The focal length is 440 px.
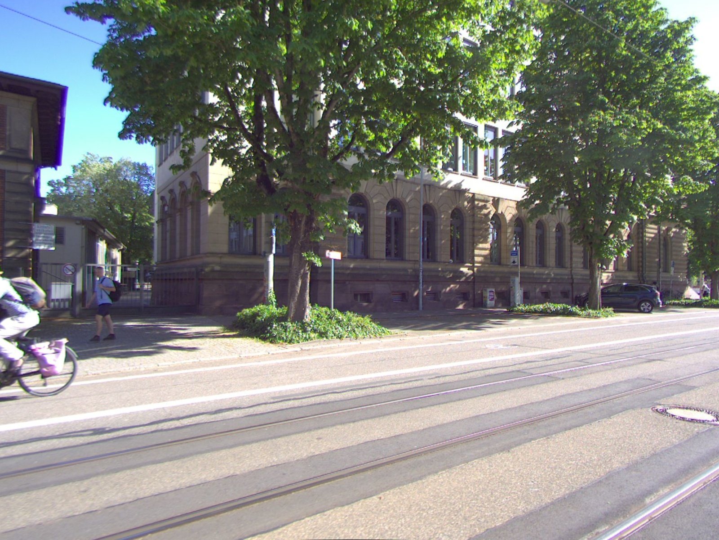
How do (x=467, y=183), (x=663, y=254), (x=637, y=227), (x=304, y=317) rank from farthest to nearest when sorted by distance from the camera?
1. (x=663, y=254)
2. (x=637, y=227)
3. (x=467, y=183)
4. (x=304, y=317)

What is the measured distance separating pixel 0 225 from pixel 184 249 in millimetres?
7049

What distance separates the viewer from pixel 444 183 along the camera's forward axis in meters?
24.0

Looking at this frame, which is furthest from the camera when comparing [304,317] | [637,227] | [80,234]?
[637,227]

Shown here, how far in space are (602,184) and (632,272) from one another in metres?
20.6

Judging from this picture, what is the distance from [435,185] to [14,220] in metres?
18.1

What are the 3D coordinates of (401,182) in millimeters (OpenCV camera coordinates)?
(2123, -4184, 22238)

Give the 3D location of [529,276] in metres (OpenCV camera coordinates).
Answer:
(10.58, 0.38, 27.70)

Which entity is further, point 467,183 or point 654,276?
point 654,276

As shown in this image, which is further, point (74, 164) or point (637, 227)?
point (74, 164)

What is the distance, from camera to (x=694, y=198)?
2860 centimetres

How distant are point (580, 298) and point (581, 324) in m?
11.2

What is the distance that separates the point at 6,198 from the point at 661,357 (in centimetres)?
1811

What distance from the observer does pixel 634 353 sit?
9.35m

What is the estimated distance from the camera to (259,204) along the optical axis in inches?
470

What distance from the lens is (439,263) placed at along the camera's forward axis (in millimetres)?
23651

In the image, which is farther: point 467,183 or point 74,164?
point 74,164

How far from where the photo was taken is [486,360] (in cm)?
871

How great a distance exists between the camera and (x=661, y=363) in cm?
816

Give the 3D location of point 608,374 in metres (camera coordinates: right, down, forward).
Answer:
(4.06, 1.63, 7.24)

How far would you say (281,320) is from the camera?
12.2m

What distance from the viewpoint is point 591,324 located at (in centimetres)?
1619

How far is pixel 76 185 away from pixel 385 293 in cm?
5149
